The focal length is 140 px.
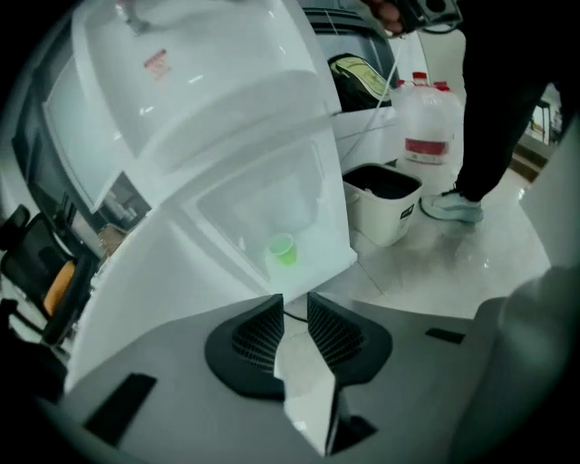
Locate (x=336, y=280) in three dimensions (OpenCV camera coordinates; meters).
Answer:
(0.150, 0.167, 0.428)

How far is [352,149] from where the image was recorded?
569 millimetres

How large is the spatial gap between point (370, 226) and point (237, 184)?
1.391 ft

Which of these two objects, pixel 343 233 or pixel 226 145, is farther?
pixel 343 233

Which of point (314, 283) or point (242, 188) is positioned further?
point (314, 283)

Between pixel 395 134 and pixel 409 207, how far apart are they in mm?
581

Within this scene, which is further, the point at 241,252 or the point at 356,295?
the point at 356,295

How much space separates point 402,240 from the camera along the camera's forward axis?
42.9 centimetres

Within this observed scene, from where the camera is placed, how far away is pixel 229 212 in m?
0.258

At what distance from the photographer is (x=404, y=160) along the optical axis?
20.95 inches

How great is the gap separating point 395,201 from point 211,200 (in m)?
0.413

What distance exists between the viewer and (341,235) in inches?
15.42

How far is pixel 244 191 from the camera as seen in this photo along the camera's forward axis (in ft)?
0.810

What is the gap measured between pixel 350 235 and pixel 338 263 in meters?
0.159

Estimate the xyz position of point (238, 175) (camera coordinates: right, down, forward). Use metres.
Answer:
(-0.092, -0.096, 0.222)

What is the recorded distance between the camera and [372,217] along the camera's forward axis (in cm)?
39.5

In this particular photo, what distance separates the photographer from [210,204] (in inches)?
9.04

